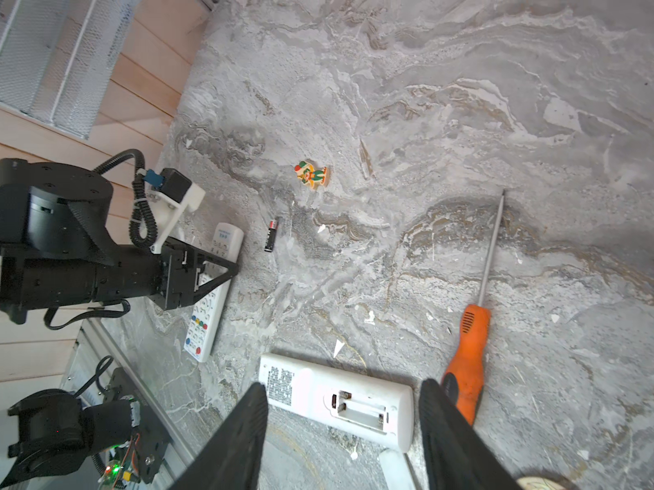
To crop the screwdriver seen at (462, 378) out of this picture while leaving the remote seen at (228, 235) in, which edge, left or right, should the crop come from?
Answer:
right
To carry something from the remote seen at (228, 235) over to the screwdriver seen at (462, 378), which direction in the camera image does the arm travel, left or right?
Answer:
right
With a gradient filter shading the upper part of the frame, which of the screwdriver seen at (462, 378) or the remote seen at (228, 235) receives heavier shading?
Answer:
the remote
